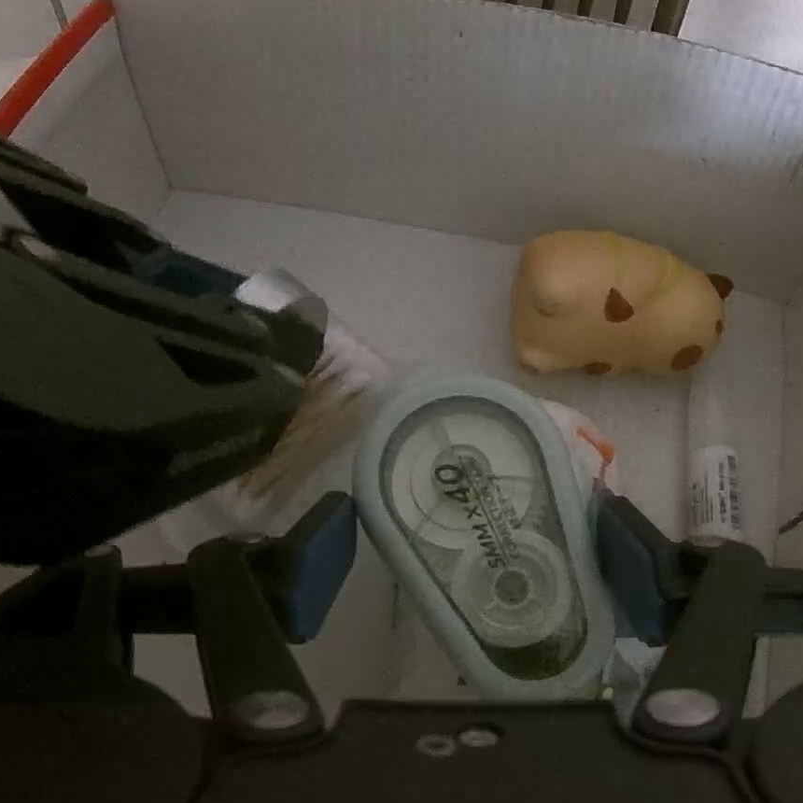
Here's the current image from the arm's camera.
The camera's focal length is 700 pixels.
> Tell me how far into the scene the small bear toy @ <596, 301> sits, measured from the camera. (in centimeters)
21.2 centimeters
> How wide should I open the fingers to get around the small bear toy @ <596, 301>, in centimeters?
4.4 centimeters
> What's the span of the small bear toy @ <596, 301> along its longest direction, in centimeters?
7.1 centimeters
